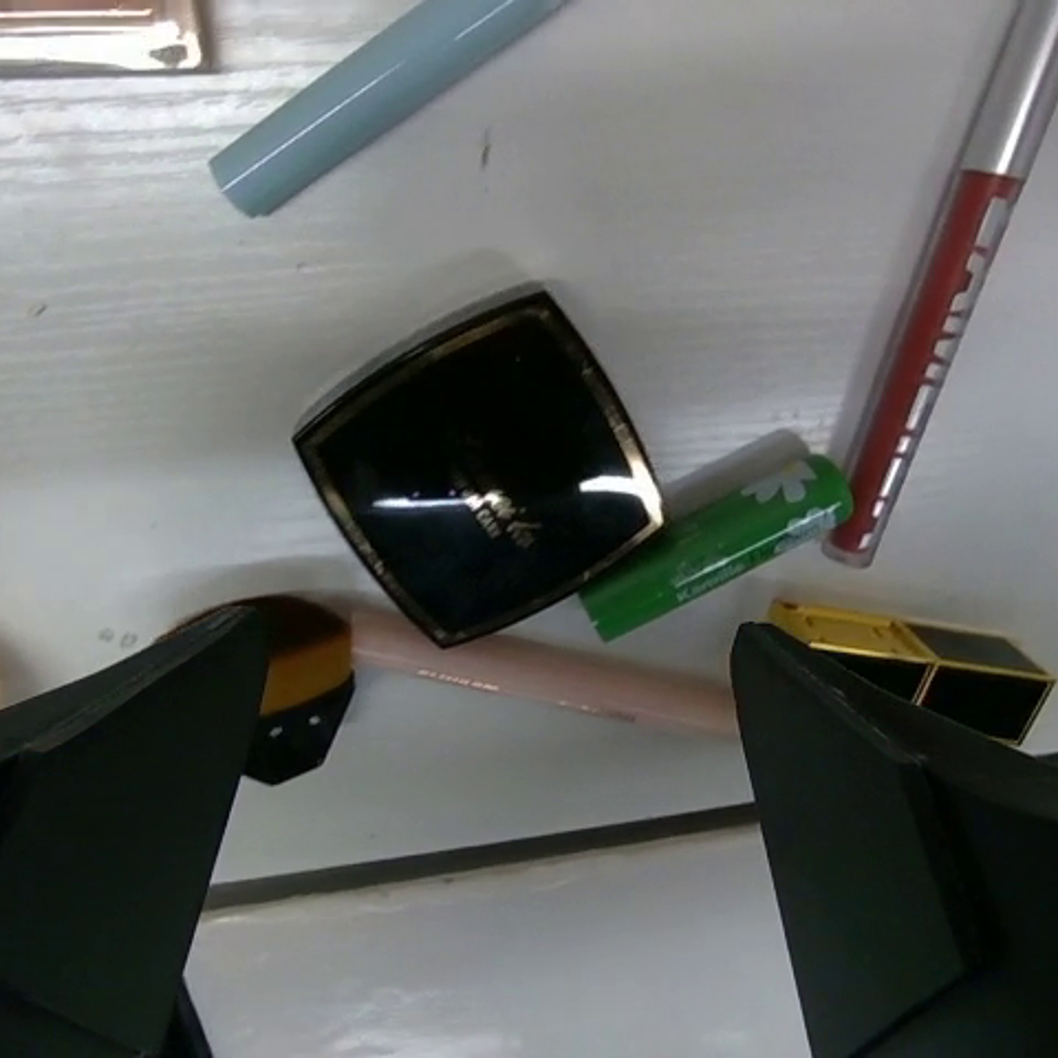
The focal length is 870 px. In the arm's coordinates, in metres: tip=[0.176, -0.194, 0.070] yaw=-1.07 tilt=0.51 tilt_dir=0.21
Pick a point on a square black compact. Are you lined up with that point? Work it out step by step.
Square black compact: pixel (477, 463)
Spot straight below the gripper: (470, 535)
Error right in the image ~ 0.001 m
Error up in the image ~ 0.017 m
Image right, in the arm's axes = (cos(yaw), sin(yaw)) = (cos(-1.07), sin(-1.07)) = (0.480, -0.877)
Image up, in the arm's axes = (-sin(yaw), cos(yaw)) = (0.877, 0.480)
Move = error right * image right + error up * image up = 0.001 * (0.480, -0.877) + 0.017 * (0.877, 0.480) = (0.015, 0.007) m
Target = tip + move = (0.176, -0.194) + (0.015, 0.007) = (0.191, -0.187) m
Distance to move = sqrt(0.015**2 + 0.007**2) = 0.017 m
Lined up (within 0.02 m)? 0.017 < 0.02, so yes
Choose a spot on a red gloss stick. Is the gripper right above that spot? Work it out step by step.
Red gloss stick: pixel (1045, 31)
Spot straight below the gripper: (470, 535)
Error right in the image ~ 0.122 m
Error up in the image ~ 0.103 m
Image right, in the arm's axes = (cos(yaw), sin(yaw)) = (cos(-1.07), sin(-1.07)) = (0.480, -0.877)
Image up, in the arm's axes = (-sin(yaw), cos(yaw)) = (0.877, 0.480)
Move = error right * image right + error up * image up = 0.122 * (0.480, -0.877) + 0.103 * (0.877, 0.480) = (0.149, -0.058) m
Target = tip + move = (0.176, -0.194) + (0.149, -0.058) = (0.325, -0.252) m
Distance to move = sqrt(0.149**2 + (-0.058)**2) = 0.160 m
Lined up (within 0.02 m)? 0.160 >= 0.02, so no
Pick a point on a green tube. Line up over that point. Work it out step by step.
Green tube: pixel (790, 508)
Spot straight below the gripper: (470, 535)
Error right in the image ~ 0.074 m
Error up in the image ~ 0.003 m
Image right, in the arm's axes = (cos(yaw), sin(yaw)) = (cos(-1.07), sin(-1.07)) = (0.480, -0.877)
Image up, in the arm's axes = (-sin(yaw), cos(yaw)) = (0.877, 0.480)
Move = error right * image right + error up * image up = 0.074 * (0.480, -0.877) + 0.003 * (0.877, 0.480) = (0.038, -0.063) m
Target = tip + move = (0.176, -0.194) + (0.038, -0.063) = (0.214, -0.257) m
Distance to move = sqrt(0.038**2 + (-0.063)**2) = 0.074 m
Already lined up (within 0.02 m)? 0.074 >= 0.02, so no
